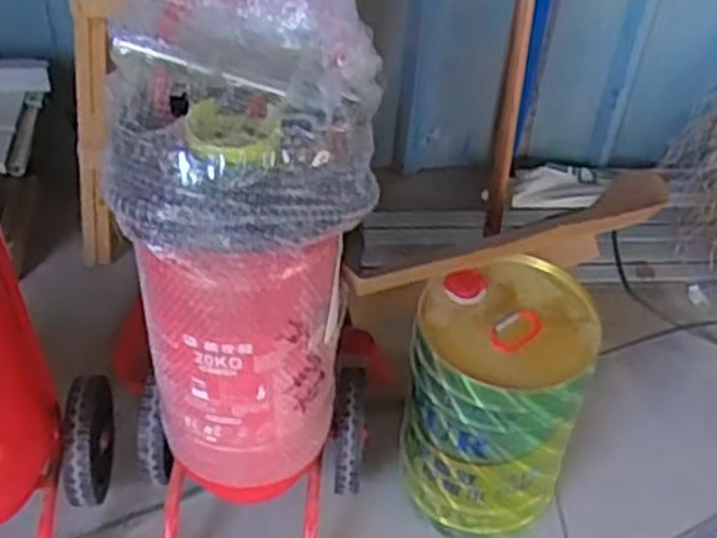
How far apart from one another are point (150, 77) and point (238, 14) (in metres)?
0.135

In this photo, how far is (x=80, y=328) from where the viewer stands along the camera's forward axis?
1.702 meters

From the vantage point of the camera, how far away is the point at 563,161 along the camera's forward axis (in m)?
1.965

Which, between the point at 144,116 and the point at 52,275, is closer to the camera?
the point at 144,116

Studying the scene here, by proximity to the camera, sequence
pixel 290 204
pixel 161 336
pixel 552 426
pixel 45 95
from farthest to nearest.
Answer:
pixel 45 95 → pixel 552 426 → pixel 161 336 → pixel 290 204

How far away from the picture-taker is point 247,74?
3.366 feet

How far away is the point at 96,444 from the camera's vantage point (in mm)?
1411

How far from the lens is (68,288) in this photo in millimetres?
1777

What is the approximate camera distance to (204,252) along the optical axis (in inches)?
39.15

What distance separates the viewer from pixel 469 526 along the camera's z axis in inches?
55.49

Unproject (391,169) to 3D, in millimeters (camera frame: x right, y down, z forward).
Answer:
(76, -231, 1978)

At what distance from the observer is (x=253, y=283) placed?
1.004 m

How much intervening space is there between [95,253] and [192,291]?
0.923m

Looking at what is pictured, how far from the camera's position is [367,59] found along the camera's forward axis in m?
1.014

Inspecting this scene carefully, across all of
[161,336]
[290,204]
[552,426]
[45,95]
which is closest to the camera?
[290,204]

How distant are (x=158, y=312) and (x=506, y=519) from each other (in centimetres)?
66.7

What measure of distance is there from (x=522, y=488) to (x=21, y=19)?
4.470ft

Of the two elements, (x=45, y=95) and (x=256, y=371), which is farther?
(x=45, y=95)

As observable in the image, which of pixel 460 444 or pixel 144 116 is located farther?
pixel 460 444

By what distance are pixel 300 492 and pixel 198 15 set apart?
794mm

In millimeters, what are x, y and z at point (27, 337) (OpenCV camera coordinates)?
(-483, 100, 1268)

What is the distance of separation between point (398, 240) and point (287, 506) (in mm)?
669

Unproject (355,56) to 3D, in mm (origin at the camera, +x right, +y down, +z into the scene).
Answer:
(-3, -252, 1012)
